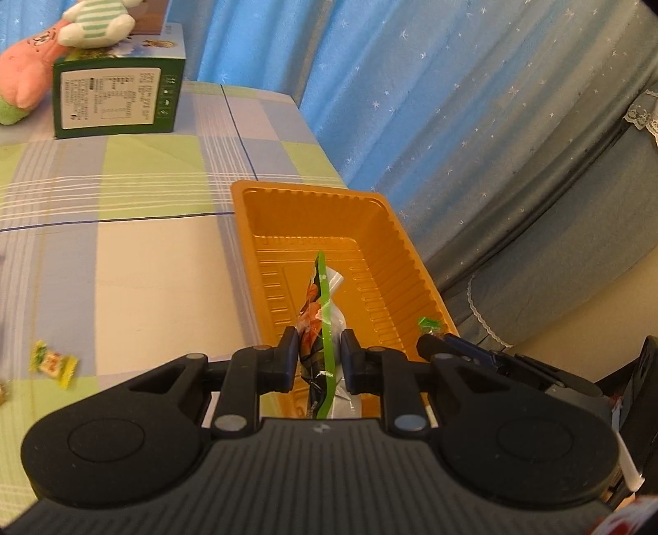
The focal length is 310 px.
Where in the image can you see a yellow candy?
(53, 364)

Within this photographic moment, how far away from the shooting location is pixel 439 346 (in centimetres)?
21.4

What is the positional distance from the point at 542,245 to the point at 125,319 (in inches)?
46.48

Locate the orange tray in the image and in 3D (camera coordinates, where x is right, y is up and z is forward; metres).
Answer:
(246, 230), at (-0.071, 0.029, 0.287)

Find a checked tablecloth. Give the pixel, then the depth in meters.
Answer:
[144, 255], 0.293 meters

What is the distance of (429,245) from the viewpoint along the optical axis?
1.175 m

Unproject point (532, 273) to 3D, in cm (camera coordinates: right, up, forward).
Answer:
(77.5, -4.9, 93.3)

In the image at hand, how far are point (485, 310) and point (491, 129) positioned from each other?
704 mm

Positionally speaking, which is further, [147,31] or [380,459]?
[147,31]

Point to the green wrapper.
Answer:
[427,324]

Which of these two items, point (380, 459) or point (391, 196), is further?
point (391, 196)

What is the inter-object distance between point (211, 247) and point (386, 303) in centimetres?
22.9

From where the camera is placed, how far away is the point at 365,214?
0.423 metres

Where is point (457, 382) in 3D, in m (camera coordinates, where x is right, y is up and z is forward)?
(0.039, -0.035, 0.077)

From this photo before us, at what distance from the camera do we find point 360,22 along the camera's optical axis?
0.575 meters

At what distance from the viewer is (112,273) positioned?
264 mm

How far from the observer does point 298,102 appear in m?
0.678

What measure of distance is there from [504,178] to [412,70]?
1.645 feet

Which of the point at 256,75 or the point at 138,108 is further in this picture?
the point at 256,75

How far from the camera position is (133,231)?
0.302 metres

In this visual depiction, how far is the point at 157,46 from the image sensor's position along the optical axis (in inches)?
13.07

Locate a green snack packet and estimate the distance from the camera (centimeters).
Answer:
(318,325), 13.7 centimeters
